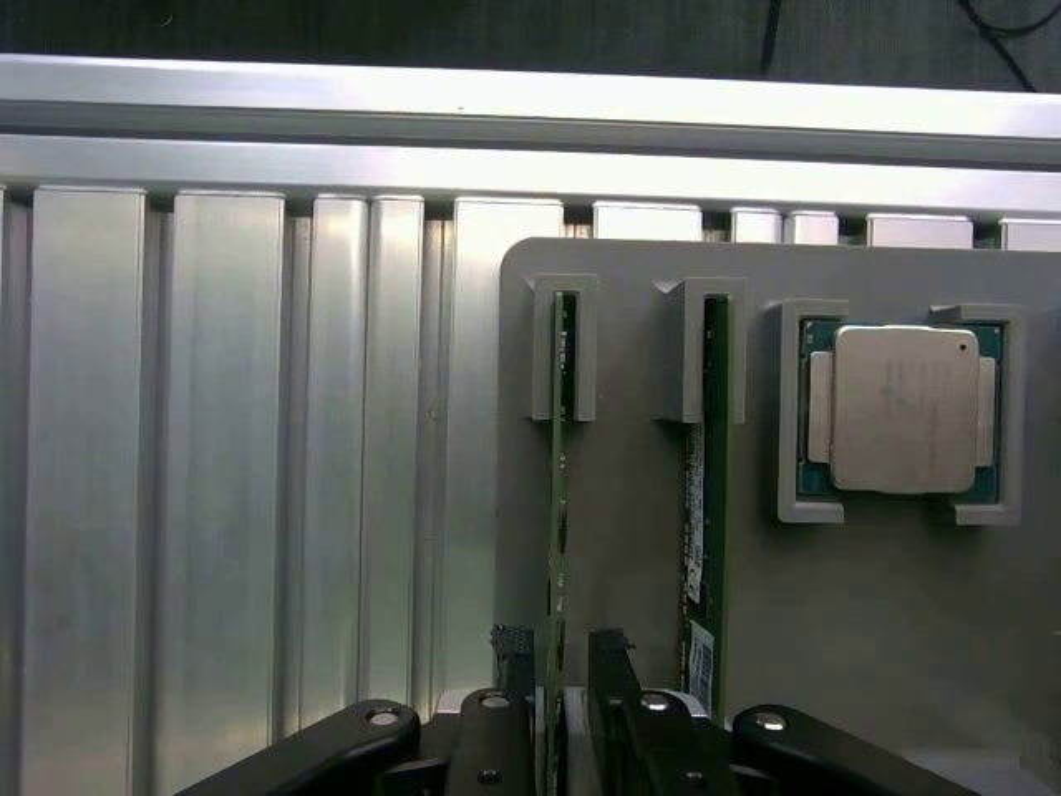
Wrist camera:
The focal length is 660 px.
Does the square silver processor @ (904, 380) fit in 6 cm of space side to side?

Yes.

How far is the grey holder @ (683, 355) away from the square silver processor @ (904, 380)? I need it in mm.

About 60 mm.

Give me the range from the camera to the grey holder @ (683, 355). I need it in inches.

About 6.2 in.

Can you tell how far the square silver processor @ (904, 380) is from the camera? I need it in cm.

About 16.6 cm.

